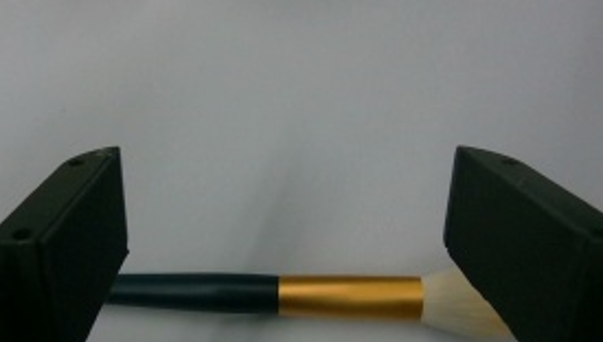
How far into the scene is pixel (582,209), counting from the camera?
Approx. 80 millimetres
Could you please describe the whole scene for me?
The view looks onto a plain, pale grey surface, with a black gripper jaw on each side. Near the bottom, a brush lies sideways, with its dark handle to the left and its cream bristles to the right. The jaws partly hide both of its ends, and the rest of the surface looks empty.
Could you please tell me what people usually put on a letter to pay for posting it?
A postage stamp.
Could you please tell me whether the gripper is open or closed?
The gripper is open, with a wide gap between its two jaws.
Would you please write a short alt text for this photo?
A brush with a dark handle, a gold-coloured band and pale bristles lies on a plain light grey surface, seen between two black gripper jaws.
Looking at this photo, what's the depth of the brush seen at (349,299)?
Approx. 158 millimetres
